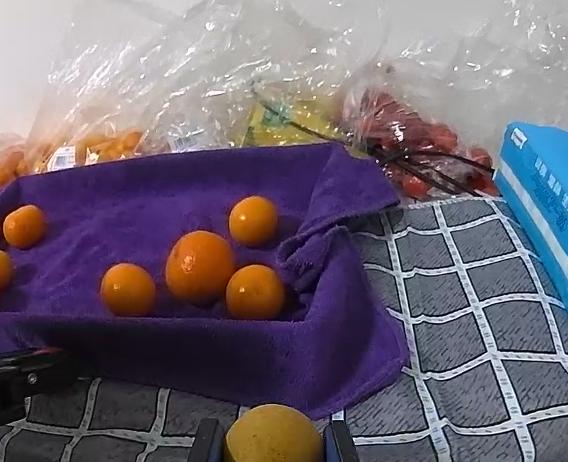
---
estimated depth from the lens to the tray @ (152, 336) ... 19 cm.
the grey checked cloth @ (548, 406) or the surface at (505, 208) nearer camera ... The grey checked cloth @ (548, 406).
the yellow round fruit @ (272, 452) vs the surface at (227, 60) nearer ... The yellow round fruit @ (272, 452).
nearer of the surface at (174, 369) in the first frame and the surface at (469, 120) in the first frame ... The surface at (174, 369) in the first frame.
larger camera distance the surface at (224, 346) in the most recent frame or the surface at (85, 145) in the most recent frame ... The surface at (85, 145) in the most recent frame.
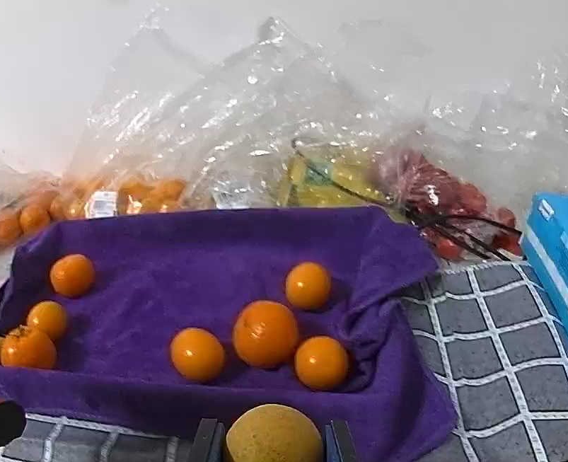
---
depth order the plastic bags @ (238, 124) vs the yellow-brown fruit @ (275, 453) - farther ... The plastic bags.
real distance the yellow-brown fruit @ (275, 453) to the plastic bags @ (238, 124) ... 38 cm.
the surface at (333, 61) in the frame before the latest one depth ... 37 cm.
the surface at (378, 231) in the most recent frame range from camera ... 34 cm.
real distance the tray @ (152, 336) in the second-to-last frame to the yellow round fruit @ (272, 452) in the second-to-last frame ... 11 cm.
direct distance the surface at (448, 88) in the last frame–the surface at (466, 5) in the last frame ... 11 cm.
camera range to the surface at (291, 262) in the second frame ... 37 cm.
